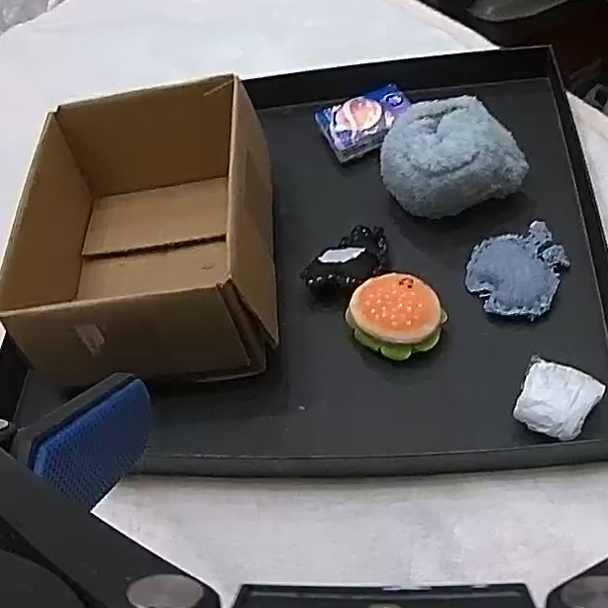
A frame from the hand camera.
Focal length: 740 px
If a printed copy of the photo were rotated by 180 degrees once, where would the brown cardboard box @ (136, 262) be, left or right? Right
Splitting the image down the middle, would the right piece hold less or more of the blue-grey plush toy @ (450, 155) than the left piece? More
